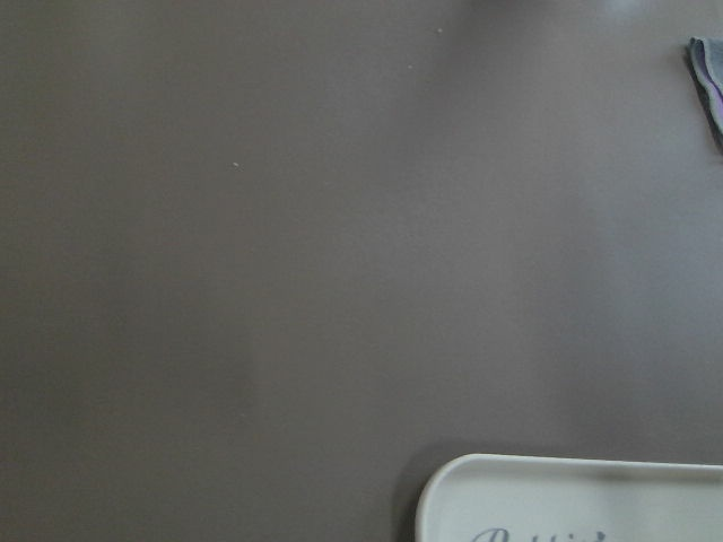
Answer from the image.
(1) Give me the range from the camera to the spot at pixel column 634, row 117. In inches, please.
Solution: approx. 16.3 in
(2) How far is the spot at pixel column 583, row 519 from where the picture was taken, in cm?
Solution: approx. 28.6 cm
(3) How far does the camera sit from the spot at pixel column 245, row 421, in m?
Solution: approx. 0.245 m
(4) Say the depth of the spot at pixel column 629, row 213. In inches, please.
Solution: approx. 14.9 in
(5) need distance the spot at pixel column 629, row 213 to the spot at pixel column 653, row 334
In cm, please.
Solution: approx. 8.9 cm
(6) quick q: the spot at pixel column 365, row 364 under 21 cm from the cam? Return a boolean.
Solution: false
